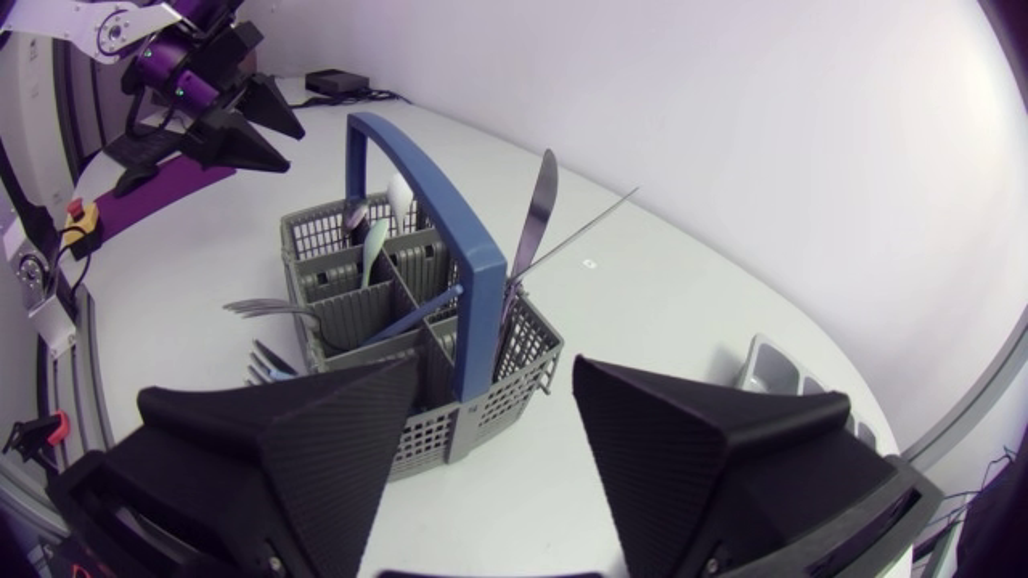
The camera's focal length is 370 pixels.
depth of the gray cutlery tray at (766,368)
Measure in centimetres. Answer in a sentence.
The camera is 36.4 cm from the gray cutlery tray at (766,368).
